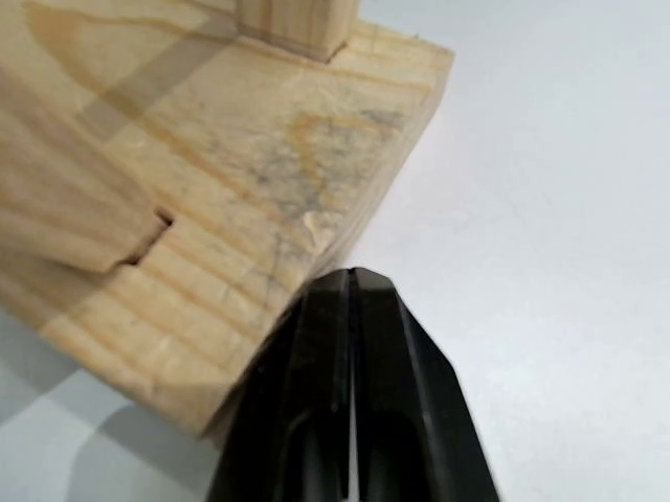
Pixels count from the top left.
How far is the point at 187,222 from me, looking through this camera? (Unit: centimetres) Approx. 8.2 centimetres.
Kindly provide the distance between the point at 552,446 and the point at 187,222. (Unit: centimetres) Approx. 11.3 centimetres.
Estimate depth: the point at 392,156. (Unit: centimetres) Approx. 10.3 centimetres.
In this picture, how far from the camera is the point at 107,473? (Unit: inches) Approx. 3.0 inches.
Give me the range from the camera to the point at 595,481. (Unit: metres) Approx. 0.080 metres.
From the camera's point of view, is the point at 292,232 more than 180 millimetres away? No.
